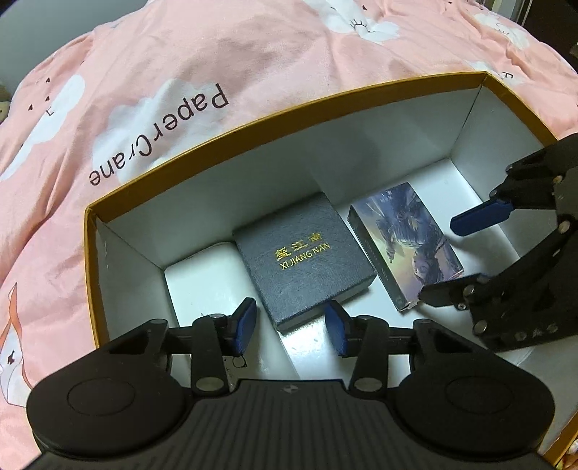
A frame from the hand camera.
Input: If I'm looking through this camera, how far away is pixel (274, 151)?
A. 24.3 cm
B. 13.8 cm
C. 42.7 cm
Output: B
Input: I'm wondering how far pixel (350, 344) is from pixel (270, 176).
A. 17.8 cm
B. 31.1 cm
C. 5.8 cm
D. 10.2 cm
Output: D
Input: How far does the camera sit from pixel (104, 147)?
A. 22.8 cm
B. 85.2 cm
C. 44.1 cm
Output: A
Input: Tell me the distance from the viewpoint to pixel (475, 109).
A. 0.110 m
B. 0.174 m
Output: B
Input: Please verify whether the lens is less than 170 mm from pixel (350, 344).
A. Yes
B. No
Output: A
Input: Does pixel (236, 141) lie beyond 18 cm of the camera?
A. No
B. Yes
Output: A
